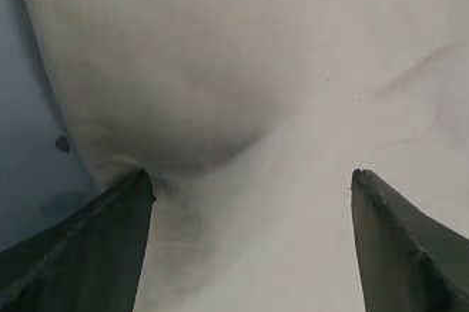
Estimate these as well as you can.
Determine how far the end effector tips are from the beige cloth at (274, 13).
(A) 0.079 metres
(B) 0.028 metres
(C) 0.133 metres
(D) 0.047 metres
D
